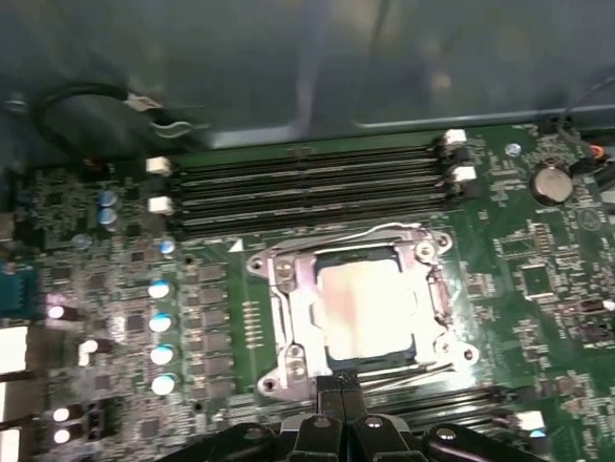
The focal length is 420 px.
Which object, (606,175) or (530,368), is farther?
(606,175)

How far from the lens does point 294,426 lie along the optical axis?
0.111 meters

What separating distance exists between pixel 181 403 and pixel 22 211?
0.117 m

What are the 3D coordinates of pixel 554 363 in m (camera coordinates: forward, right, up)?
(0.198, 0.120, -0.064)

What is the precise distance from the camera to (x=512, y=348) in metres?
0.199

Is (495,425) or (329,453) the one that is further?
(495,425)

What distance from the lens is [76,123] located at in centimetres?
17.9

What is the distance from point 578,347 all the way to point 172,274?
7.93 inches

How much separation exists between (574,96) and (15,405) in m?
0.295

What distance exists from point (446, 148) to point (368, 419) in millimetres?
148

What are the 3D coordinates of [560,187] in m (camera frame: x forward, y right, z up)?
(0.217, 0.135, 0.023)

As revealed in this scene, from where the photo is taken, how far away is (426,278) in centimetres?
20.0

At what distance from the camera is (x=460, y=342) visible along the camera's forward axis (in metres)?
0.197

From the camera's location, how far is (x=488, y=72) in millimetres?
187

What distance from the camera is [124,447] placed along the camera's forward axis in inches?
7.01

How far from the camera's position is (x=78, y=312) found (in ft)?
0.629

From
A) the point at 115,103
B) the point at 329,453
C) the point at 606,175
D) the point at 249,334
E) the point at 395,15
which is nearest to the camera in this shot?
the point at 329,453
